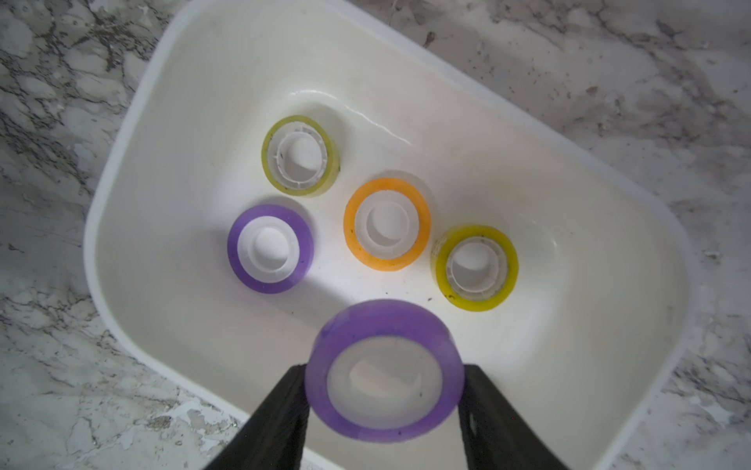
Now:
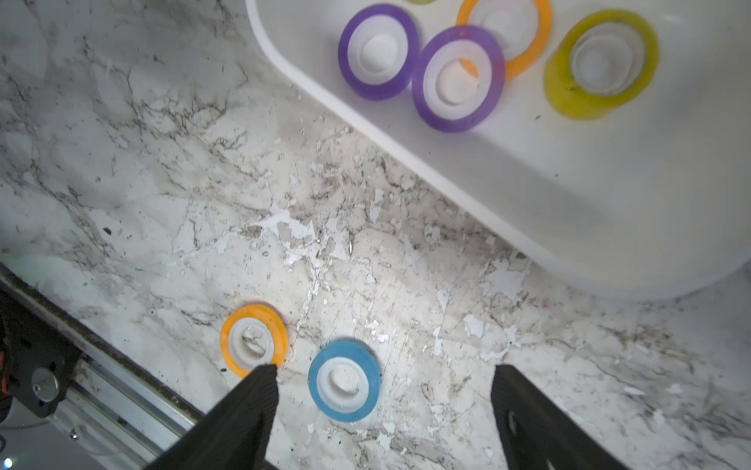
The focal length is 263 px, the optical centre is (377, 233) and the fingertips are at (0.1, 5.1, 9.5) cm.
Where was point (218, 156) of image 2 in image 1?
[108, 349]
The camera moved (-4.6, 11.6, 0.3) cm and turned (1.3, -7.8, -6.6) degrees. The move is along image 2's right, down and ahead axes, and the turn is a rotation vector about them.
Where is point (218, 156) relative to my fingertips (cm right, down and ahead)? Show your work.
Match in image 1: (108, 349)
Lens distortion: small, but non-square pixels can throw off triangulation
Depth by eye ≈ 20.6 cm
Right of the camera ≈ -12.5 cm
Down from the camera ≈ -5.6 cm
Offset = (right, down, depth) − fingertips = (-12.5, -5.6, 20.6) − (0.1, 5.1, 9.5) = (-12.6, -10.7, 11.1) cm
Between the fingers? no
